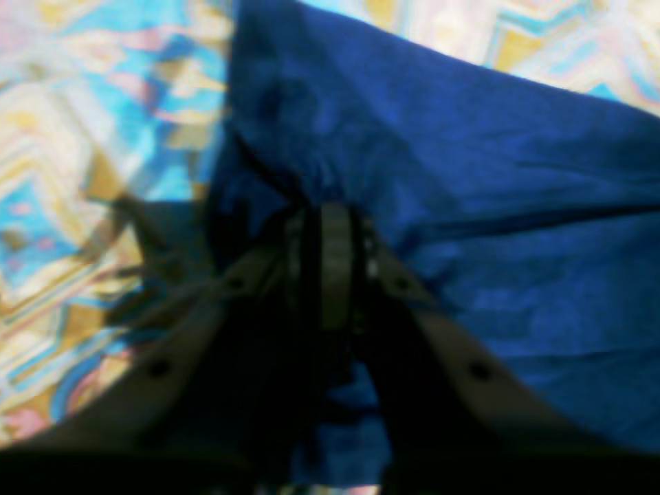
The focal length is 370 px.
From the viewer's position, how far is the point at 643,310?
13.6 cm

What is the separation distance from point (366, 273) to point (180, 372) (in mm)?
48

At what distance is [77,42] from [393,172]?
10.8 cm

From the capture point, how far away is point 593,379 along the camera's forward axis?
0.136 meters

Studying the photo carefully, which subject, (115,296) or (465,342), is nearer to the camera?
(465,342)

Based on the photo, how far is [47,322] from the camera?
128 millimetres

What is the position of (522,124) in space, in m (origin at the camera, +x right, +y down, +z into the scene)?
(0.064, -0.041, 0.124)

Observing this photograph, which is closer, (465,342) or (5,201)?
(465,342)

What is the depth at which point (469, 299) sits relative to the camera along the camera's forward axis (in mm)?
129

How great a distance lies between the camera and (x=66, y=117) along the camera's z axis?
119mm

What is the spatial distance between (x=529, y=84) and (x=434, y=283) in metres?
0.076

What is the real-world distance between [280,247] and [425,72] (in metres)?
0.074

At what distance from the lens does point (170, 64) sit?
0.391 ft

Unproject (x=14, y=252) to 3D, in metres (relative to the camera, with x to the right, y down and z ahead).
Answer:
(-0.106, 0.002, 0.124)

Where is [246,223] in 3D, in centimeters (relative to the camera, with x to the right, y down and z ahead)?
(-2.7, -0.8, 12.3)

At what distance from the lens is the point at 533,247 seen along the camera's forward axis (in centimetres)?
13.1

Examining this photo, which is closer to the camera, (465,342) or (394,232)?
(465,342)

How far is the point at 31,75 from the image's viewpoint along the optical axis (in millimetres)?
116

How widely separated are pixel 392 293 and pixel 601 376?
0.348 feet

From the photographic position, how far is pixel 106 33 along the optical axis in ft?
0.381
